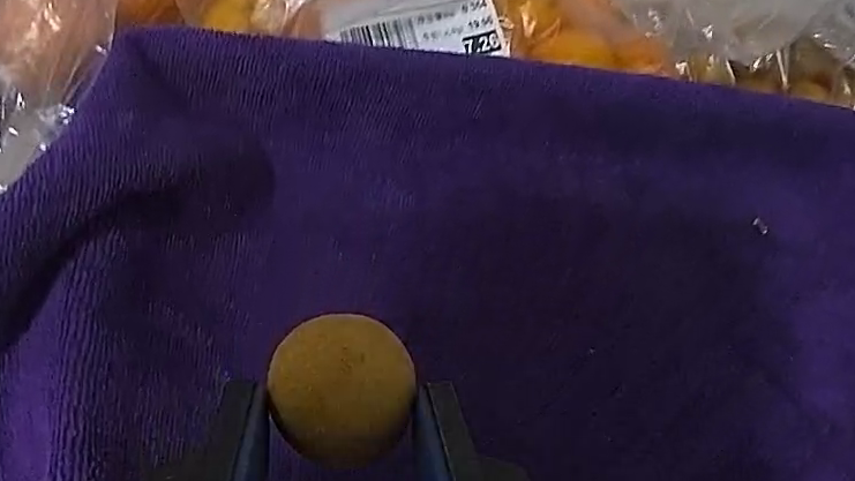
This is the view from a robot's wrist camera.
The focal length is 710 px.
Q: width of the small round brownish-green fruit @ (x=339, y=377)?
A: The small round brownish-green fruit @ (x=339, y=377): about 0.024 m.
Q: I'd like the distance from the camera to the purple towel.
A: It's 0.197 m away.
